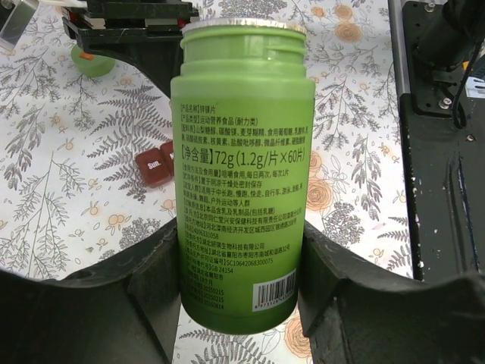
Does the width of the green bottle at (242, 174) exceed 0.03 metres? yes
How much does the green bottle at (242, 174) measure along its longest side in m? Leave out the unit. 0.102
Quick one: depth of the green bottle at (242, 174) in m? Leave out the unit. 0.088
